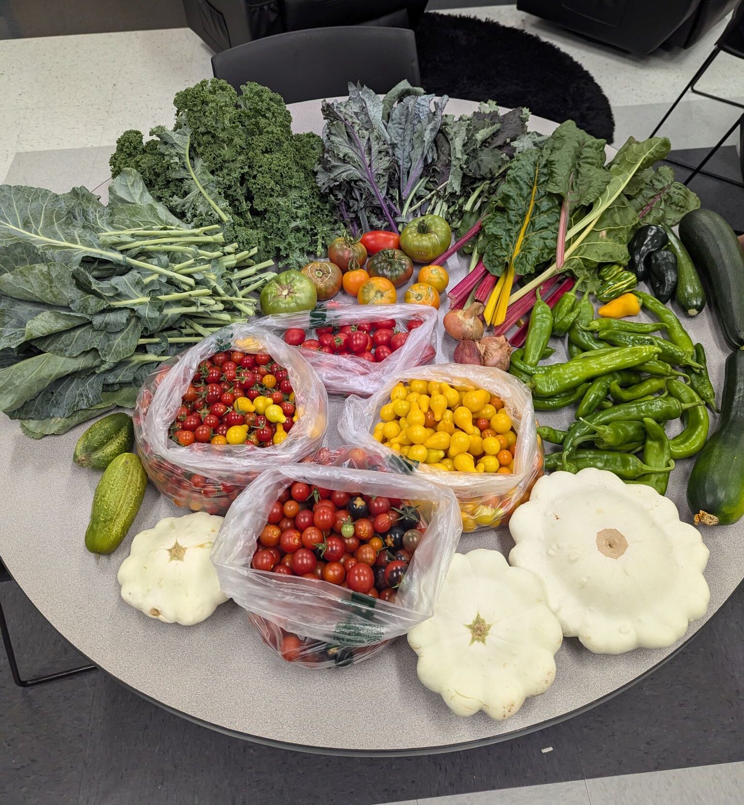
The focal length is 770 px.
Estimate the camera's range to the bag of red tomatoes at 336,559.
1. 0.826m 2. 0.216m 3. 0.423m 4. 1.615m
1. 0.826m
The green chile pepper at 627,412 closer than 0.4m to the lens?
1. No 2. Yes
1. No
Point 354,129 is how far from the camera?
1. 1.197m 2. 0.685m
1. 1.197m
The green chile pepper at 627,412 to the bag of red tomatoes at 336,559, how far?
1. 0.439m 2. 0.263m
1. 0.439m
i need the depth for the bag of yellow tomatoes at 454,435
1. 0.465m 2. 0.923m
2. 0.923m
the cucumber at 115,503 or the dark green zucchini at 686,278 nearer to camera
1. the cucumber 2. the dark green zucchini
1. the cucumber
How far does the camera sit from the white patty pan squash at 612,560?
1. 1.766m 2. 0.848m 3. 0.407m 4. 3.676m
2. 0.848m
